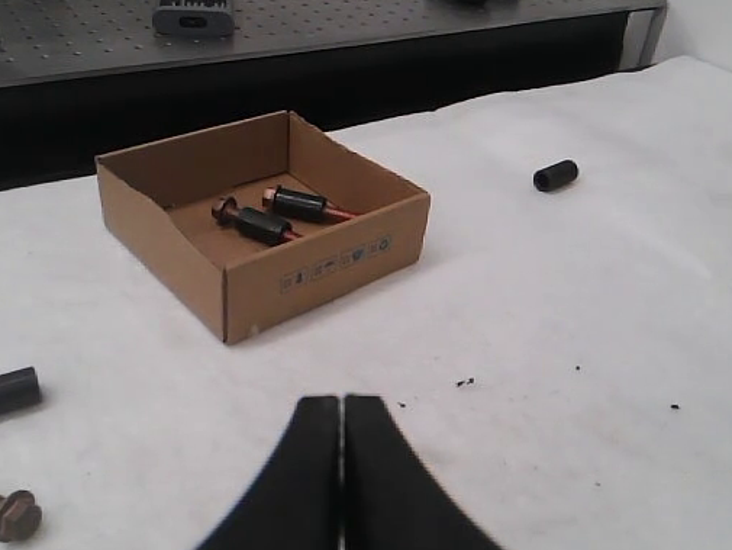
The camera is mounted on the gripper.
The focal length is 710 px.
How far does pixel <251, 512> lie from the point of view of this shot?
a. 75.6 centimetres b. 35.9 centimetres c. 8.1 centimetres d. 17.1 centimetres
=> c
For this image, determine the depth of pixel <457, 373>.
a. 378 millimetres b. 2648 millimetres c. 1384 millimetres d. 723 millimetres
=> a
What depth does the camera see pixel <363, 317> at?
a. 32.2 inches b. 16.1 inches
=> b
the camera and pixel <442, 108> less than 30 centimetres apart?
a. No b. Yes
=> a
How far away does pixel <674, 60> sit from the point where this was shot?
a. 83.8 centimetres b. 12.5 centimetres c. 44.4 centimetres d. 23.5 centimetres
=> a
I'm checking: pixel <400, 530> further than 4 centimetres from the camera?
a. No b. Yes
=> b
